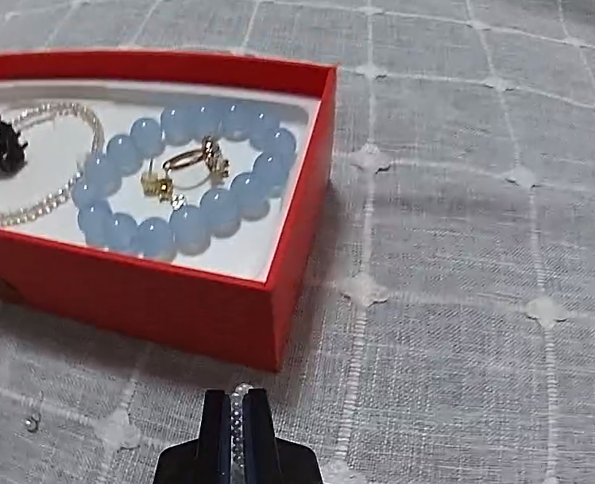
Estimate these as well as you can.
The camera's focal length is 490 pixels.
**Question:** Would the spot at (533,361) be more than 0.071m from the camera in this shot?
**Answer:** Yes.

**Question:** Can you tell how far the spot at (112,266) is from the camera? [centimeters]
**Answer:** 12.1cm.

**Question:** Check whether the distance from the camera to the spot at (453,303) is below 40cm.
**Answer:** Yes.

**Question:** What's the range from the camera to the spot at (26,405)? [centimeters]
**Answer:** 15.0cm.

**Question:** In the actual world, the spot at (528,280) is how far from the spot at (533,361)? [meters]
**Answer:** 0.034m.

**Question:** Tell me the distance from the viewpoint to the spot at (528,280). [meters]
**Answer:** 0.177m.

